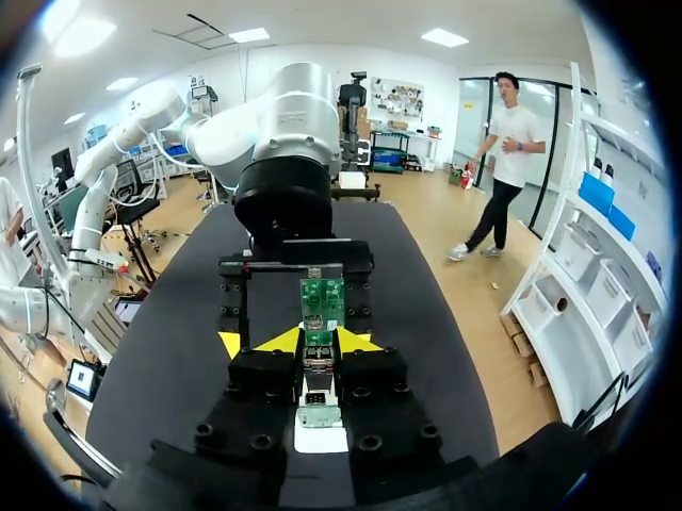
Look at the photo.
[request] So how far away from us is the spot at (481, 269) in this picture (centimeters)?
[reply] 157.1 centimeters
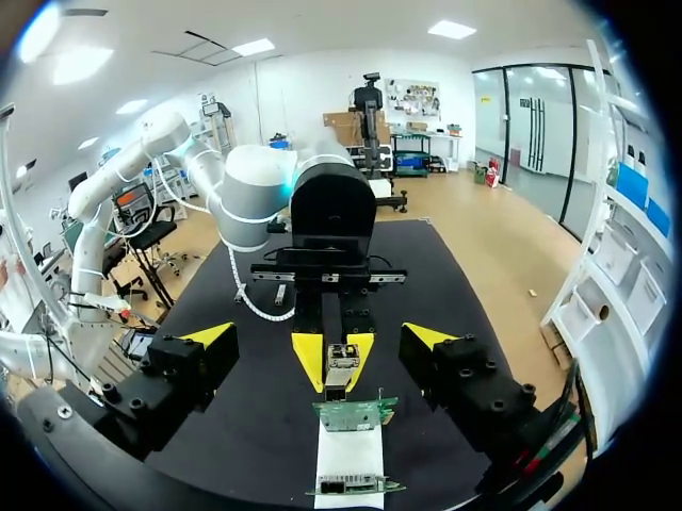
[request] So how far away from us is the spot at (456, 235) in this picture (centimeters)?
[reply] 183.4 centimeters
